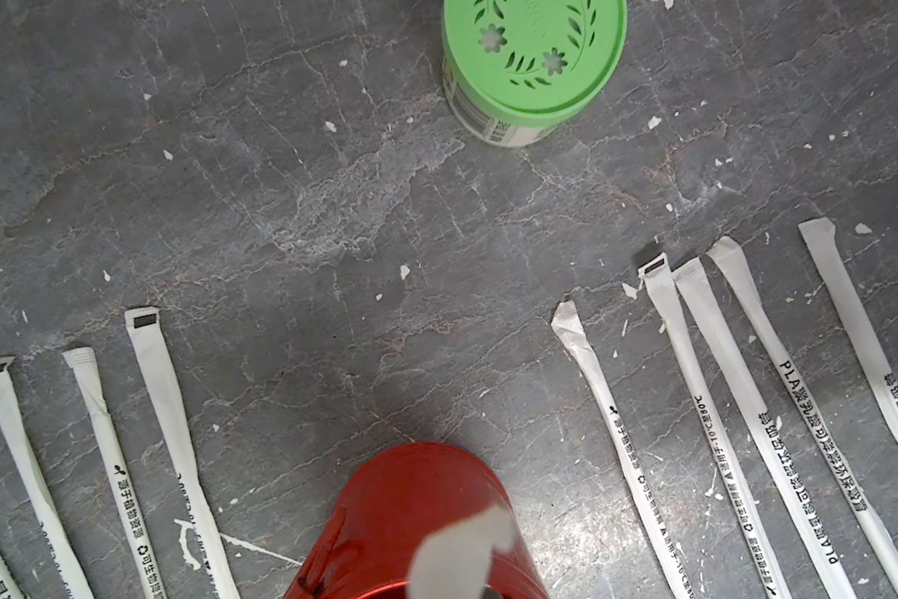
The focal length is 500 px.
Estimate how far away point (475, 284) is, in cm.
23.9
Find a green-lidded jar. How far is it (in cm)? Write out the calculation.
Position in the image: (537, 13)
Edge pixels: (443, 31), (625, 31)
Span in pixels = 625 − 443 = 182 px
Physical span ≈ 6.7 cm
Distance from the camera = focal length × physical span / span in pixels = 500 × 6.7 / 182 = 18.4 cm
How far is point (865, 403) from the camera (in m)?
0.262
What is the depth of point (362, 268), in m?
0.234
